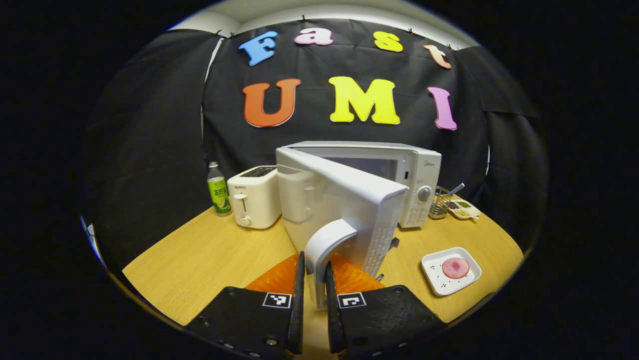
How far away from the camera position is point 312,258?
0.112 m

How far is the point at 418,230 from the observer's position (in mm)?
364

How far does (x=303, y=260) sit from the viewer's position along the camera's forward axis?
11.9 cm

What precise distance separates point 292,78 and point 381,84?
43.1cm

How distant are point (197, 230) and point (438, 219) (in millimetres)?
742

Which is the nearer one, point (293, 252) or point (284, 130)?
point (293, 252)

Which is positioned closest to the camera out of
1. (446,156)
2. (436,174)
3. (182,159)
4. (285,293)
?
(285,293)

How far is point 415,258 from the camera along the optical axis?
261mm

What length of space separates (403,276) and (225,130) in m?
0.907

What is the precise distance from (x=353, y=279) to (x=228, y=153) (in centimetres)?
80.6

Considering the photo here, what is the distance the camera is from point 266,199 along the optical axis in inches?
14.67

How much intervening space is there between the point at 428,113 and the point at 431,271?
2.554 ft

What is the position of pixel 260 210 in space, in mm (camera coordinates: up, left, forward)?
(-78, 142, 369)

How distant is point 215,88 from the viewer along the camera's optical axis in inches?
23.25

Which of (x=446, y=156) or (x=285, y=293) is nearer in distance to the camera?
(x=285, y=293)

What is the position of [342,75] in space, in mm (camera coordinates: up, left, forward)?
(583, -118, 596)

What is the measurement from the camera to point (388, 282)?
8.45 inches

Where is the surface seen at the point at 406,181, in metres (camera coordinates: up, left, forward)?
(0.004, -0.216, 0.350)

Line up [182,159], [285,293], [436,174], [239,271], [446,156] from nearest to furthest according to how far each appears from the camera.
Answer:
[285,293], [239,271], [436,174], [182,159], [446,156]

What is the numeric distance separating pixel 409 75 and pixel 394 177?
71.9 cm

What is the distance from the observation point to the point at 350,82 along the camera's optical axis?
605mm

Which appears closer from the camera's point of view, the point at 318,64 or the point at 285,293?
the point at 285,293

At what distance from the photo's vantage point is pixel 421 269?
22.6 centimetres
